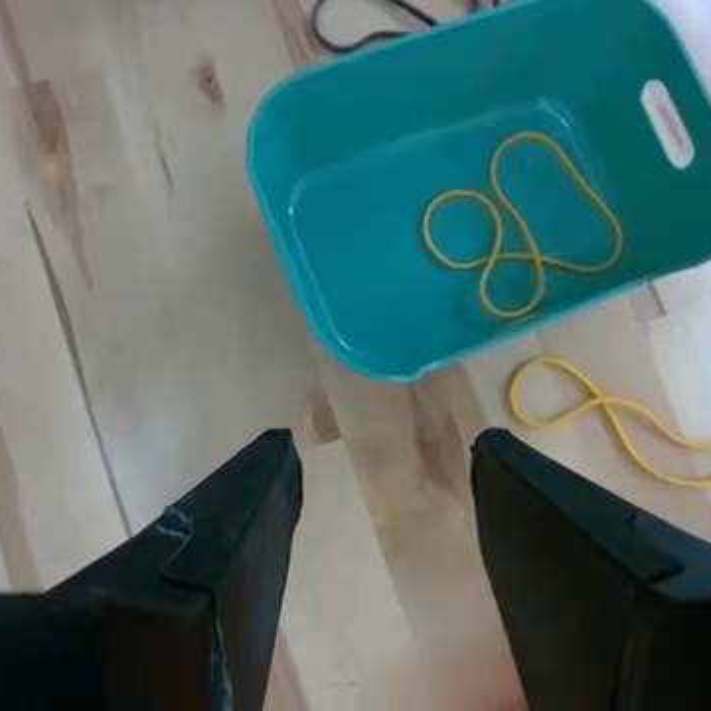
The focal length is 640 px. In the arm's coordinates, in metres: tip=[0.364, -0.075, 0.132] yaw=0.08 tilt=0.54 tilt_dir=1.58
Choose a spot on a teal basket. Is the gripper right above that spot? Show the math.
Teal basket: pixel (380, 129)
Going straight down, the gripper lands at: (345, 467)
Offset right in the picture ≈ 0.011 m
Offset up in the picture ≈ 0.130 m
Picture right, in the arm's axes = (cos(yaw), sin(yaw)) = (cos(0.08), sin(0.08)) = (0.997, 0.080)
Picture up, in the arm's axes = (-sin(yaw), cos(yaw)) = (-0.080, 0.997)
Move = offset right × picture right + offset up × picture up = 0.011 × (0.997, 0.080) + 0.130 × (-0.080, 0.997) = (0.001, 0.130) m
Target = tip + move = (0.364, -0.075) + (0.001, 0.130) = (0.365, 0.055) m
Distance to move = √(0.001² + 0.130²) = 0.130 m
Lined up (within 0.02 m)? 0.130 ≥ 0.02, so no
